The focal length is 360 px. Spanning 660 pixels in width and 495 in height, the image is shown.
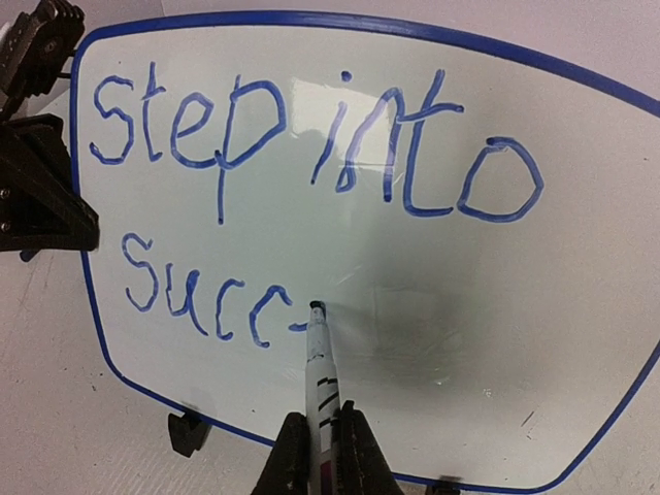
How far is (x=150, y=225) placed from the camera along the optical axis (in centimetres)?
14.7

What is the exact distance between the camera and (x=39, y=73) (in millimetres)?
132

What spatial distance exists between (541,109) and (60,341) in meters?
0.35

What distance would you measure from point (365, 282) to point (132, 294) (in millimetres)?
121

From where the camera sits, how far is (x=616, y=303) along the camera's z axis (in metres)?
0.11

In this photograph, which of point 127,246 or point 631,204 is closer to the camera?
point 631,204

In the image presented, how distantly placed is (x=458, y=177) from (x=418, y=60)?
0.04 m

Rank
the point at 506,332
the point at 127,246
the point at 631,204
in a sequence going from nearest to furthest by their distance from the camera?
1. the point at 631,204
2. the point at 506,332
3. the point at 127,246

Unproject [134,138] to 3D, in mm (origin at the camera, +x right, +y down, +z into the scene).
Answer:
(-81, -47, 133)

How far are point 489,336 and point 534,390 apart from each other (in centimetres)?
4.0

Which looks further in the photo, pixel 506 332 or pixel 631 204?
pixel 506 332

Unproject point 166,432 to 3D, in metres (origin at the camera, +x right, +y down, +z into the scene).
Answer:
(-0.105, 0.125, 0.203)

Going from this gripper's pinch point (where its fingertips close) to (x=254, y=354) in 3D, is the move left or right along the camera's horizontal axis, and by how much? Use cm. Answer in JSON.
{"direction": "left", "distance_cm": 3.4}

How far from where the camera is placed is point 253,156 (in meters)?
0.12

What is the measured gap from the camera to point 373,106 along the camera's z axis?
0.11m

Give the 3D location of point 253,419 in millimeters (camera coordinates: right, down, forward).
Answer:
(-38, 94, 177)

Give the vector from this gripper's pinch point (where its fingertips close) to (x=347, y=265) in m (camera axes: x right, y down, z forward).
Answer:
(0.007, -0.045, 0.036)

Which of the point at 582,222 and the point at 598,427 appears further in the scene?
the point at 598,427

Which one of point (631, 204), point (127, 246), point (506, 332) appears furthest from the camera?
point (127, 246)

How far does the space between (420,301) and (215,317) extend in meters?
0.09

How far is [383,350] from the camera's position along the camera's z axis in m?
0.14

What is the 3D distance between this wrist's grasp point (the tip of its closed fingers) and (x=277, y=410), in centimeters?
8.6

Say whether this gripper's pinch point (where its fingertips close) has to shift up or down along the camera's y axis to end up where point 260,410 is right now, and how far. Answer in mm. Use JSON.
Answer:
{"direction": "down", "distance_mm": 35}

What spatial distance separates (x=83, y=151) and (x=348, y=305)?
0.478 feet

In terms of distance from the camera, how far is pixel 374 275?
5.05 inches

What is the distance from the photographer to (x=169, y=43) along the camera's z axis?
0.376ft

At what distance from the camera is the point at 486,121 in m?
0.10
